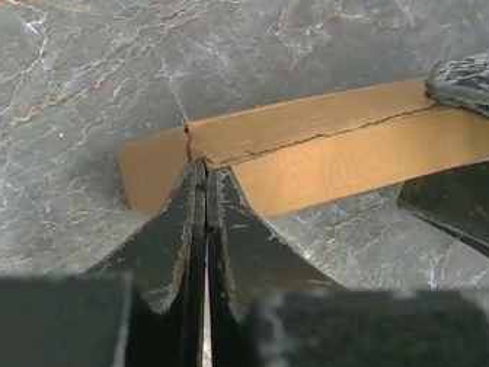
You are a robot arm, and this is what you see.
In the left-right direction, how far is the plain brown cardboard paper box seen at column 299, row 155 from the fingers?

About 2.4 centimeters to the right, I think.

